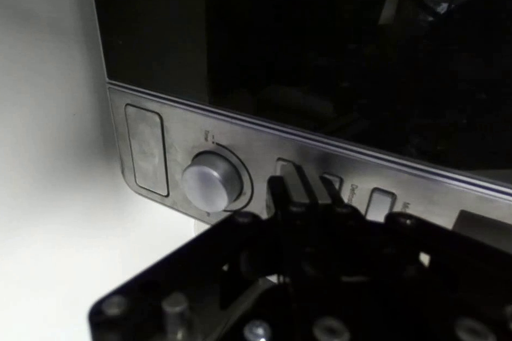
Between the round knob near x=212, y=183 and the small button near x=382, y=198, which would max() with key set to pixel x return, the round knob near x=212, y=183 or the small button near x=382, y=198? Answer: the small button
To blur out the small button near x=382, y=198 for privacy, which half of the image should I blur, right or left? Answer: right
